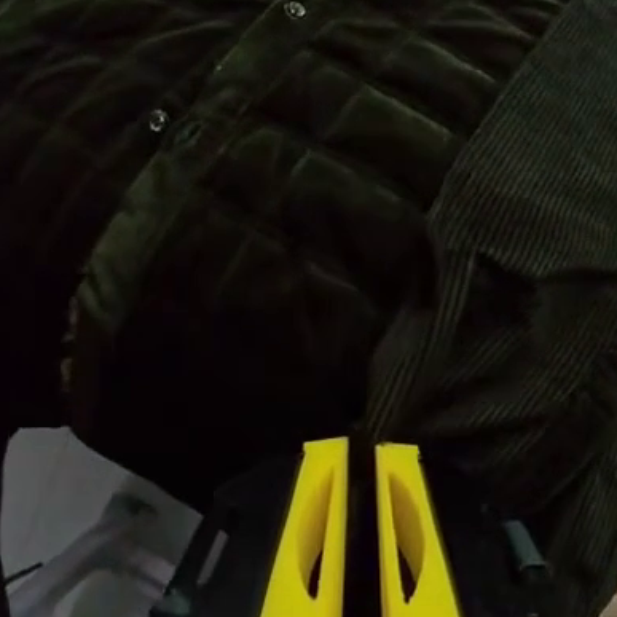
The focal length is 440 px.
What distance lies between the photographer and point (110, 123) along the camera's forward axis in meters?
0.21

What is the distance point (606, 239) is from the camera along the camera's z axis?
0.18m

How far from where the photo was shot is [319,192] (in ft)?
0.63

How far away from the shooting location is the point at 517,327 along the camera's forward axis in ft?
0.57

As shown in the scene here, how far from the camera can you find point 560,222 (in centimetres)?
17.9

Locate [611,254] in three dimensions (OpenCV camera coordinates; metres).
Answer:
(0.133, -0.034, 0.176)

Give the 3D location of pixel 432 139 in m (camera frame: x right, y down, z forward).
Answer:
(0.053, -0.079, 0.197)

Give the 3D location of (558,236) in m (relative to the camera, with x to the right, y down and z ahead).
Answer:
(0.105, -0.037, 0.177)

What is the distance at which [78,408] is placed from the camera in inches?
7.73

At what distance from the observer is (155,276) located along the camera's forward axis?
18.6 centimetres

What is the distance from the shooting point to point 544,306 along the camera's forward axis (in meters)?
0.17

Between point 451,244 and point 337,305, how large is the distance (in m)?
0.05

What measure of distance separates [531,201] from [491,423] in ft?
0.32

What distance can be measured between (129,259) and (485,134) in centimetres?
16.2

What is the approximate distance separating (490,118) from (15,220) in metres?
0.23

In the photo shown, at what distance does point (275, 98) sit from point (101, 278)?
0.11 meters

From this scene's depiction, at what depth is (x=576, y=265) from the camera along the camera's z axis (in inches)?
6.87

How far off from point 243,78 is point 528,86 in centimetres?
13.3
